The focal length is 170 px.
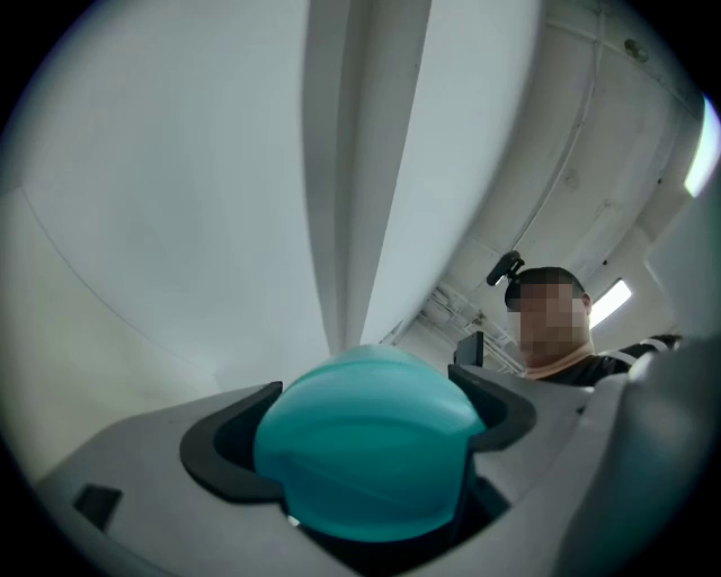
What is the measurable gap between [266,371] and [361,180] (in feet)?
3.301

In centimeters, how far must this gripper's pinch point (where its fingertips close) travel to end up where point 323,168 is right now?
49.0

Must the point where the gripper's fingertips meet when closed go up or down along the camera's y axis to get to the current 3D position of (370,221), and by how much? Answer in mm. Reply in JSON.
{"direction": "up", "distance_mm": 259}

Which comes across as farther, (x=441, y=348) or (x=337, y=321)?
(x=441, y=348)

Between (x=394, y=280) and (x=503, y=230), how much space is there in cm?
148.8

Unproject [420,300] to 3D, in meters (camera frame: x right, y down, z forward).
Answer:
(0.701, 0.162, 1.999)

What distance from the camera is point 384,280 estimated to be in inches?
28.74

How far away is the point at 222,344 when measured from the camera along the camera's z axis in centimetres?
48.6

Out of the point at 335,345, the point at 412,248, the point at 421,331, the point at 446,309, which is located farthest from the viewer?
the point at 421,331

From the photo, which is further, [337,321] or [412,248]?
[337,321]

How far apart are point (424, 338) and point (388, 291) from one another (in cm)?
229.1

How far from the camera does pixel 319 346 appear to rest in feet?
3.710

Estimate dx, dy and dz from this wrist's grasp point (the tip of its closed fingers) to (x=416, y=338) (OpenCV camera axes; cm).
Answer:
(89.9, 82.9, 265.3)

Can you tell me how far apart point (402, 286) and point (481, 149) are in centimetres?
85.9

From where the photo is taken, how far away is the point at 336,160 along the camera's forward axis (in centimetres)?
40.8

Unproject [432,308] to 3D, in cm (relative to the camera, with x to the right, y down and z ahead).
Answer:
(113.0, 34.8, 266.1)

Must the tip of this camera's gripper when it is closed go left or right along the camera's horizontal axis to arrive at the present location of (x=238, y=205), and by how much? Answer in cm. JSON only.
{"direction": "left", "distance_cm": 28.8}

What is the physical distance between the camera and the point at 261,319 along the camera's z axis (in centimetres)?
57.6

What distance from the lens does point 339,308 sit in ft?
3.245

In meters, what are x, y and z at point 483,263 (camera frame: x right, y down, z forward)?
(1.411, -0.280, 1.736)

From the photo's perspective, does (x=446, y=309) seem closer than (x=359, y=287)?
No

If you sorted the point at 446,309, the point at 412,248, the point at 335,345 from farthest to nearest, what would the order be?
the point at 446,309 > the point at 335,345 > the point at 412,248

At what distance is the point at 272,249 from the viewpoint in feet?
1.477

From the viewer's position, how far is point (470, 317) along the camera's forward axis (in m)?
2.175

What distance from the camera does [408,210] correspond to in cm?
49.8

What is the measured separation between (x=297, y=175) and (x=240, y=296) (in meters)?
0.386

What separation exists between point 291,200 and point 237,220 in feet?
0.479
